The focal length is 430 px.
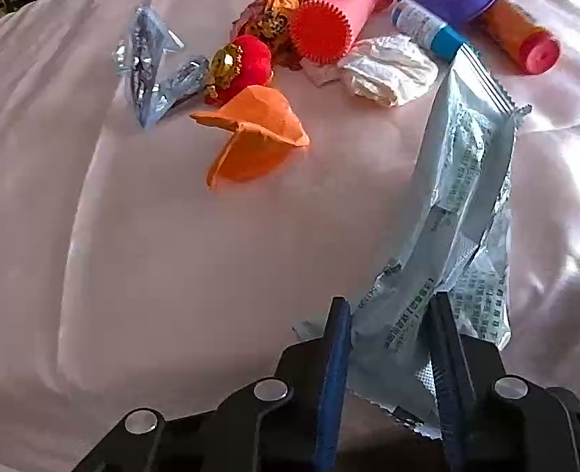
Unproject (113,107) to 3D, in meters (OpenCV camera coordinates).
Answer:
(-0.114, -0.075, 0.243)

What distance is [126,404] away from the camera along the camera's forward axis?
15.1 cm

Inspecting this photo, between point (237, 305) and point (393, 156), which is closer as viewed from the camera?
point (237, 305)

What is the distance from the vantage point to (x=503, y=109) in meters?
0.141

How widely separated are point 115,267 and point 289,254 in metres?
0.077

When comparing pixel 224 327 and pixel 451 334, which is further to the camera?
pixel 224 327

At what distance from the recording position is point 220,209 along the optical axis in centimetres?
18.3

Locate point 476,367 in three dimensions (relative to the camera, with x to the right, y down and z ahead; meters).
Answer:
(0.038, 0.029, 0.082)

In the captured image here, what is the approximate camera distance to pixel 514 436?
0.063 m

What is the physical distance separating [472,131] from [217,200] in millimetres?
109

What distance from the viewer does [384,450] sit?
0.251 meters

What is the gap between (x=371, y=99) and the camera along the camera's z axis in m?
0.207

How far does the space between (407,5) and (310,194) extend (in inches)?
5.18

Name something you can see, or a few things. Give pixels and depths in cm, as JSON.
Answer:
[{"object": "orange tube", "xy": [520, 38], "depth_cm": 19.2}, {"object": "long silver-green foil wrapper", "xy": [454, 212], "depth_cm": 12.4}, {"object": "silver wrapper", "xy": [151, 69], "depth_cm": 20.3}, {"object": "pink cone", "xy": [336, 21], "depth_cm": 20.0}, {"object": "orange scrap", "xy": [252, 143], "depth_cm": 17.5}, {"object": "red ornament", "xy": [245, 66], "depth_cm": 20.3}]

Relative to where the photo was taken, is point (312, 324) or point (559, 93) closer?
point (312, 324)

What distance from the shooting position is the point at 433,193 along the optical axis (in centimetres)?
12.5

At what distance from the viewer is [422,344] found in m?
0.116

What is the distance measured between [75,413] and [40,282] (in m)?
0.061
